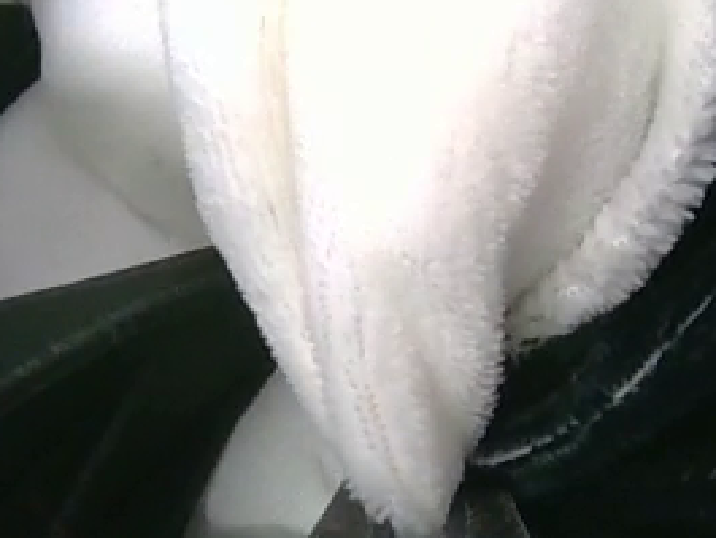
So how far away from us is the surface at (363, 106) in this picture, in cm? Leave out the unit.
11.6
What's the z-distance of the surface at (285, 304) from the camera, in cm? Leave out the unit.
12.2
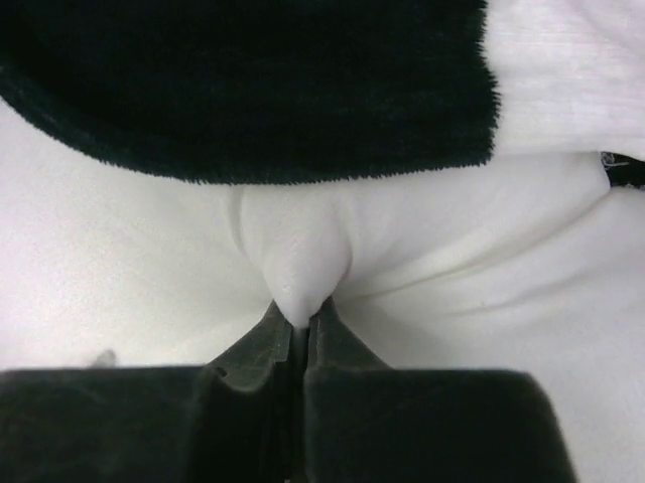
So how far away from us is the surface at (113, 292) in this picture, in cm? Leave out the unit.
15.3
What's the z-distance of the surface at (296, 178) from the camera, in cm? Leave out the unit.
14.6
